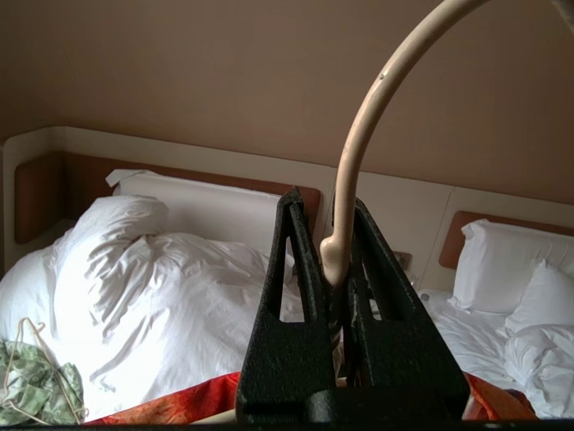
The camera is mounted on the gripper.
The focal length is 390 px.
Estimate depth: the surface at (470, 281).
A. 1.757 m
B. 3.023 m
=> A.
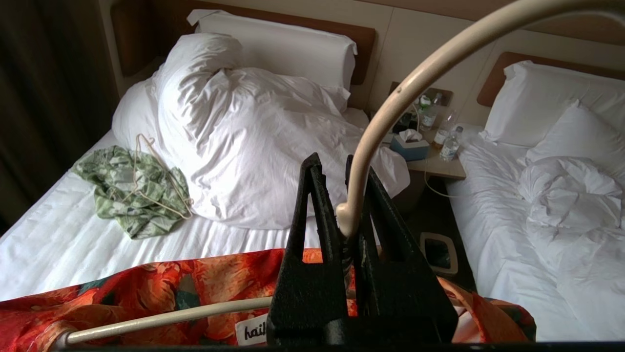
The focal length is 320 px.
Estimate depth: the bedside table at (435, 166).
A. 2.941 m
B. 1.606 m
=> B.
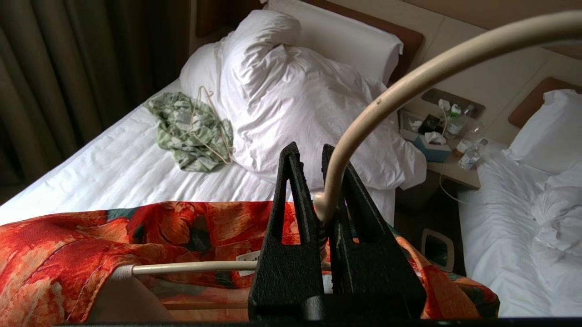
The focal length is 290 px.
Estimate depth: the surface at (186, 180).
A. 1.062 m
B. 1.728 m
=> A.
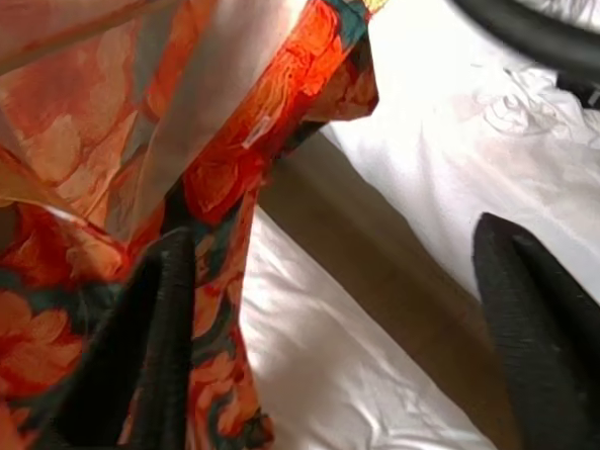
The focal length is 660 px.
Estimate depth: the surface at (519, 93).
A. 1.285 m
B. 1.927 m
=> A.
